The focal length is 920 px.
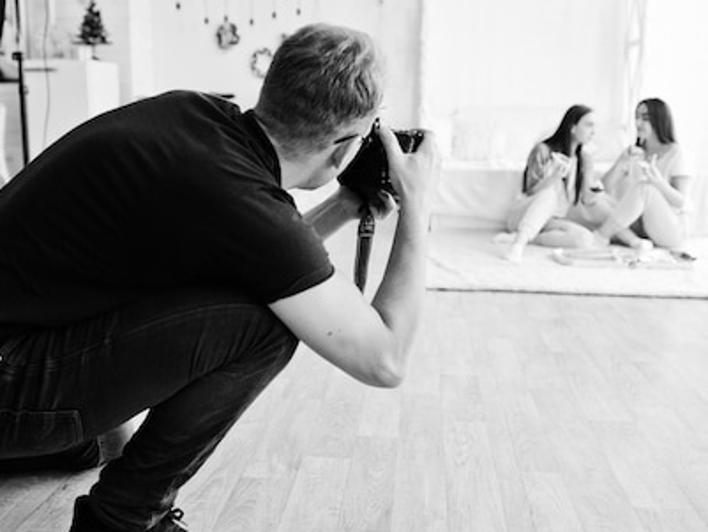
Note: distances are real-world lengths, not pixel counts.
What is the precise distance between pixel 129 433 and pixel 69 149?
0.86m

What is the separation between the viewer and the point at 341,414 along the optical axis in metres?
2.19

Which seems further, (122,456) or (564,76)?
(564,76)

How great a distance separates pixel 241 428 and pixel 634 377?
111cm

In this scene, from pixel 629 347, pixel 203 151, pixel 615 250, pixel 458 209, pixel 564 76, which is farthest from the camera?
pixel 564 76

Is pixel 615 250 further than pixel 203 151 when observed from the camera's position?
Yes

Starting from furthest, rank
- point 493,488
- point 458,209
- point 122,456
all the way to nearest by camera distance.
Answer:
1. point 458,209
2. point 493,488
3. point 122,456

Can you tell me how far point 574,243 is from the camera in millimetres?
4363

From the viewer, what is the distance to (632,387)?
7.92ft

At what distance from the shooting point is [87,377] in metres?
1.24

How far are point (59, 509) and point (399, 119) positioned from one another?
545cm

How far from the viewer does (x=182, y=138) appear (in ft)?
3.83

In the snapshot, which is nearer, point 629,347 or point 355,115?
point 355,115

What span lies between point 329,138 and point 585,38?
18.7 ft

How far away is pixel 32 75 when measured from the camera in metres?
5.99

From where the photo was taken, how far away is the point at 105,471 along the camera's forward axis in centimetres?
140

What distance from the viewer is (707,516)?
166cm

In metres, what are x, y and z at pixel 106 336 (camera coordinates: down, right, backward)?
(0.10, -0.33, -1.24)

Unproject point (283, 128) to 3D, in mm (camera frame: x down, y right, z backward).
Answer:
(-192, -98, -1272)

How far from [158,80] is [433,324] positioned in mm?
4544

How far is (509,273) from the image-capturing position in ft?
12.8

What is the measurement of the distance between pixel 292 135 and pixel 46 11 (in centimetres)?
584

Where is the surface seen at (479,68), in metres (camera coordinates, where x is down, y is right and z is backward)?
(-1.44, 0.91, -6.65)
